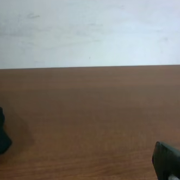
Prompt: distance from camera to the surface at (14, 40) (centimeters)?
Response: It's about 54.5 centimeters away.

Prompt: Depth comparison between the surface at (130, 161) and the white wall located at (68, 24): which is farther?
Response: I'd go with the white wall located at (68, 24).

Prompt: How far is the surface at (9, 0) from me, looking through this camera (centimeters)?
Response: It's roughly 48.8 centimeters from the lens.

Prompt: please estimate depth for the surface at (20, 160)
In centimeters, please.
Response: The depth is 28.1 centimeters.

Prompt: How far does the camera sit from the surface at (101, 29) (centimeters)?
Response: 58.7 centimeters, roughly.

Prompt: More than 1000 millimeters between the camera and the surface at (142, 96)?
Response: No.

